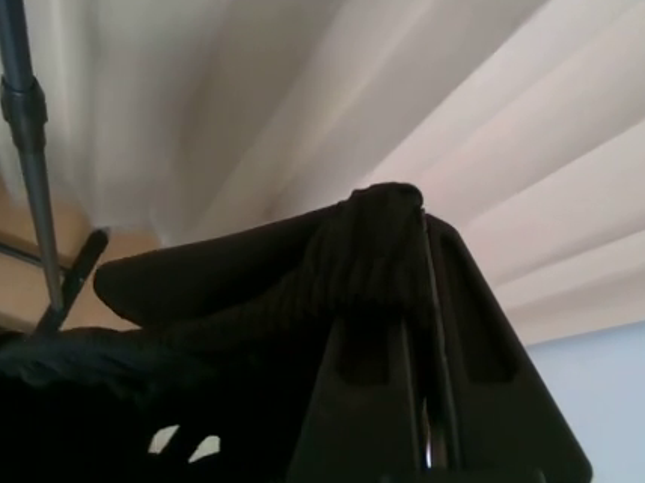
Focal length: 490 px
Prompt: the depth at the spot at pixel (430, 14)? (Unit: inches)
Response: Roughly 18.8 inches.

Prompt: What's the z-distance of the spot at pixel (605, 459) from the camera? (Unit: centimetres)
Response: It's 81.4 centimetres away.

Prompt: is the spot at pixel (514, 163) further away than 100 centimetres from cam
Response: No.

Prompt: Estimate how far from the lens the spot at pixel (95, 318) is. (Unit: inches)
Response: 45.1 inches from the camera.

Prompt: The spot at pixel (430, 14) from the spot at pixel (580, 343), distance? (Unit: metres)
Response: roughly 0.791 metres

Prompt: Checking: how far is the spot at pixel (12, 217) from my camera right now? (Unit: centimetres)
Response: 114.5 centimetres or so.

